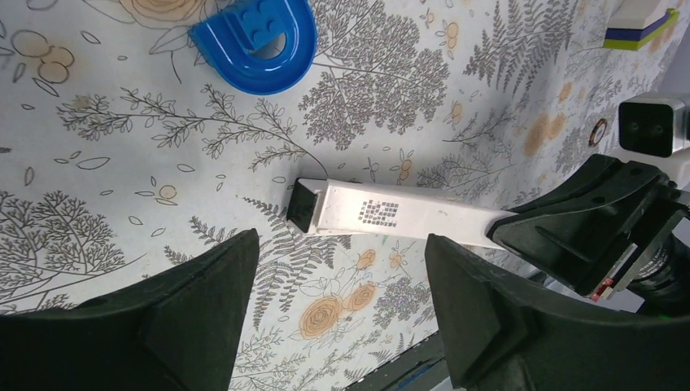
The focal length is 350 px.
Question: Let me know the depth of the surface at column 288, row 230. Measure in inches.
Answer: 8.7

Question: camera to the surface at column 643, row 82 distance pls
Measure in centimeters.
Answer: 50.5

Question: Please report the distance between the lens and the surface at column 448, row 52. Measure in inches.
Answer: 9.5

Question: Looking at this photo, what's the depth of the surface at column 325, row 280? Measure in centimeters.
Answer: 26.1

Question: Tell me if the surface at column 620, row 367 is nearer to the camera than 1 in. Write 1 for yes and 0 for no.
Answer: 0

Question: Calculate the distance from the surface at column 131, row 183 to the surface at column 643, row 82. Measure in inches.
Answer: 25.8

